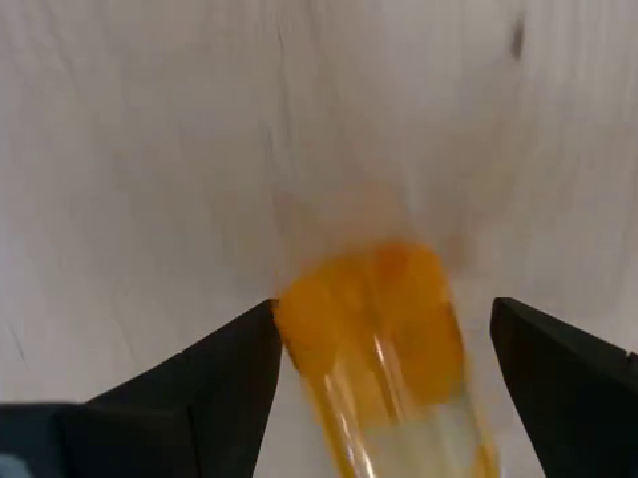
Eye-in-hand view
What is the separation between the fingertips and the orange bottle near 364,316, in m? About 0.006 m straight-line.
